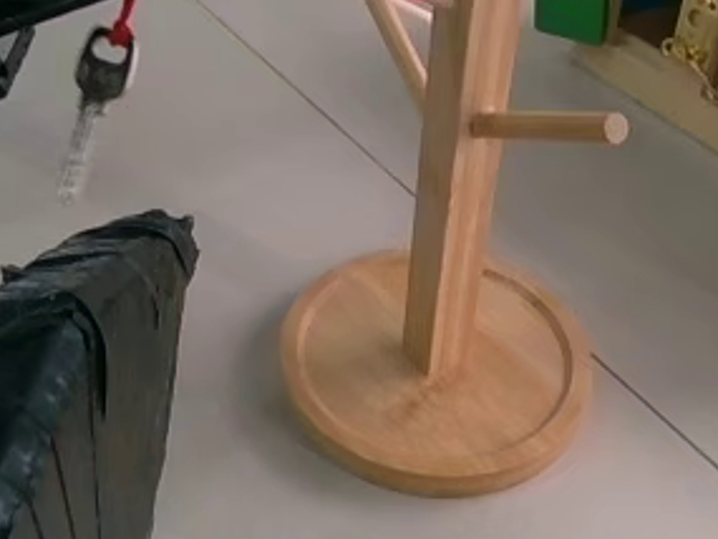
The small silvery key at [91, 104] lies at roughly 341 mm from the camera.
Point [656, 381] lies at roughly 403 mm from the camera.
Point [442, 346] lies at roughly 383 mm from the camera.
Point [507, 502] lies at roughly 359 mm from the camera.
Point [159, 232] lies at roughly 98 mm from the camera.
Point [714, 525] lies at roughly 355 mm from the camera.
